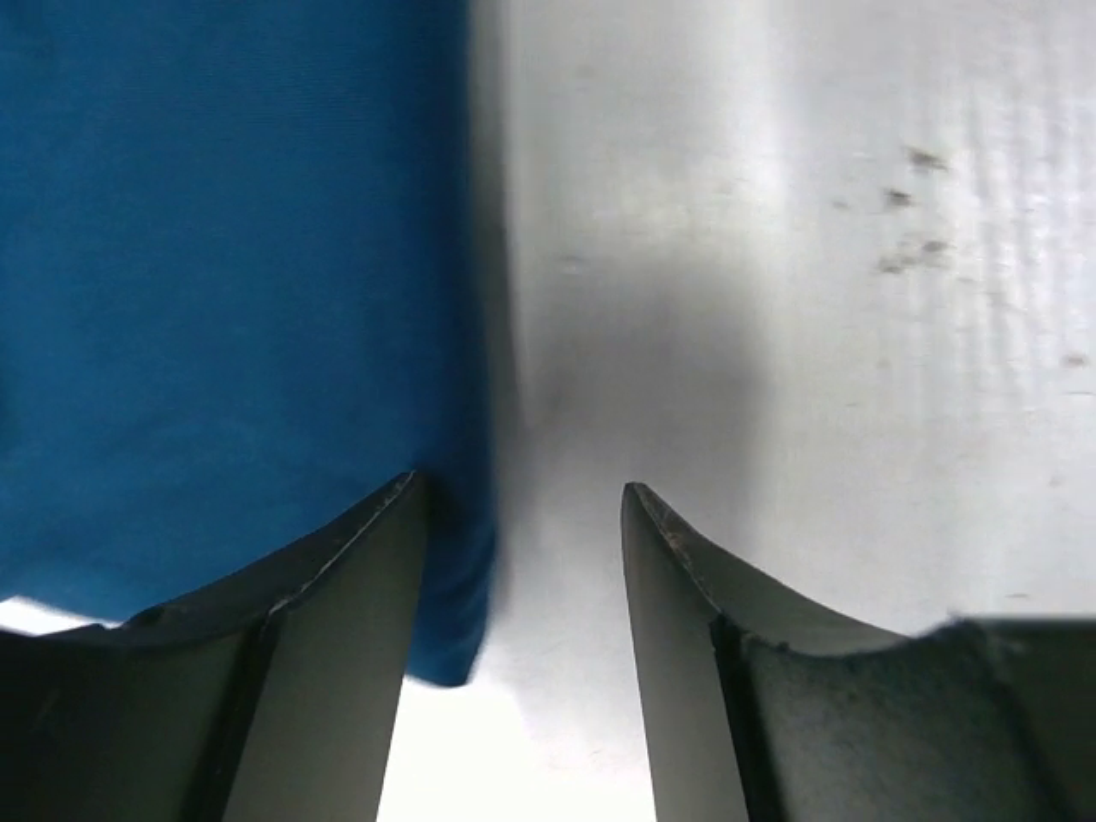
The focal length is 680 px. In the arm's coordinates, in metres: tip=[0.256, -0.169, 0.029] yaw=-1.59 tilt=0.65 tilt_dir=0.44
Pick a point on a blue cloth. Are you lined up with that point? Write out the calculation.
Blue cloth: at (242, 324)
Where the gripper would land, going straight down: (548, 468)
Gap right in the image ≈ -0.079 m
Gap up in the image ≈ 0.031 m
Image right, in the arm's axes = (cos(yaw), sin(yaw)) = (cos(-1.59), sin(-1.59)) = (-0.019, -1.000)
Image up, in the arm's axes = (-sin(yaw), cos(yaw)) = (1.000, -0.019)
Move = gap right · image right + gap up · image up = -0.079 · (-0.019, -1.000) + 0.031 · (1.000, -0.019) = (0.033, 0.078) m
Goal = tip + move = (0.256, -0.169) + (0.033, 0.078) = (0.289, -0.091) m
Length of the move = √(0.033² + 0.078²) = 0.085 m
Lined up (within 0.02 m)? 0.085 ≥ 0.02, so no
